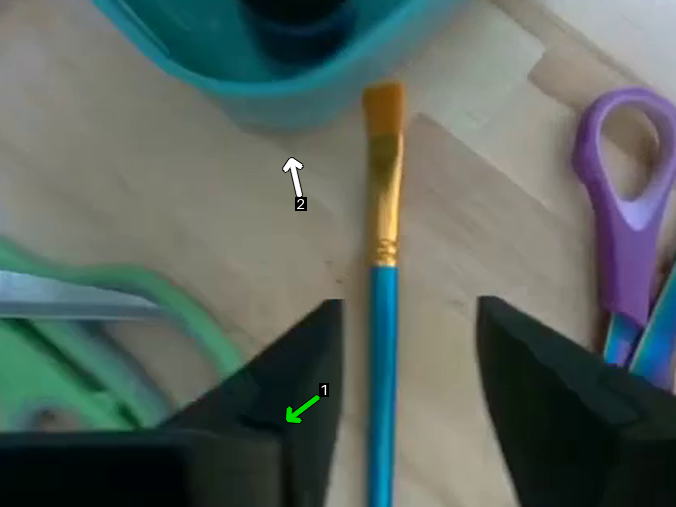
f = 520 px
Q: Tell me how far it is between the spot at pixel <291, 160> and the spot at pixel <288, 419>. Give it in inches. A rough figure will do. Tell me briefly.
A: roughly 4 inches
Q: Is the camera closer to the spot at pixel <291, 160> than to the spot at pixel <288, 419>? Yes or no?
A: no
